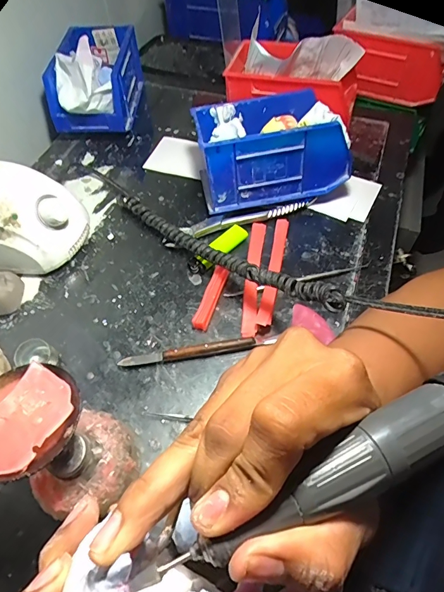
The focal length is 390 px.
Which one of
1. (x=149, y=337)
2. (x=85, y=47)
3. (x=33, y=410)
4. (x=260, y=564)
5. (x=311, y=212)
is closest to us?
(x=260, y=564)

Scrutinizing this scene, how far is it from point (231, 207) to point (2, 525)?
1.217 ft

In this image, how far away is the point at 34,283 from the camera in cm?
43.1

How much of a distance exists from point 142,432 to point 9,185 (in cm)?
28.5

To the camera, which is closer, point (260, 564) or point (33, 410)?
point (260, 564)

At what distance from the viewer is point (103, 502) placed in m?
0.272

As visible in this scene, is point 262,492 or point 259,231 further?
point 259,231

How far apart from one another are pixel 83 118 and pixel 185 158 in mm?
149

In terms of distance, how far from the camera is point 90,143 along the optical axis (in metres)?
0.566

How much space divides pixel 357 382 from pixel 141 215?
14.47 inches

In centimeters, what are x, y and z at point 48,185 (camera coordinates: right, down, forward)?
(-19.0, -12.1, 42.5)

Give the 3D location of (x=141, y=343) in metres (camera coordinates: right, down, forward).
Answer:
(-0.080, 0.047, 0.387)

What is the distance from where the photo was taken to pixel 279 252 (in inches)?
17.18

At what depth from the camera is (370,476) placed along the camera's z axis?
0.472 feet

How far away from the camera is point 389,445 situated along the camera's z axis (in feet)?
0.486

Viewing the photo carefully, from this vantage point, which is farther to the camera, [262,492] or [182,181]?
[182,181]

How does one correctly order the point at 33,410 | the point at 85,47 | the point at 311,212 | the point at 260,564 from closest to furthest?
the point at 260,564 → the point at 33,410 → the point at 311,212 → the point at 85,47

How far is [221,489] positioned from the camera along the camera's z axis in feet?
0.458

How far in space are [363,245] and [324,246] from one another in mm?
47

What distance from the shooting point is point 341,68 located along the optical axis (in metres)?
0.514

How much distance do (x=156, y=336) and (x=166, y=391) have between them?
0.192ft

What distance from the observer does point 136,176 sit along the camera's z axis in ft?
1.717

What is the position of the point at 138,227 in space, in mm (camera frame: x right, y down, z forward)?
(-102, -84, 474)
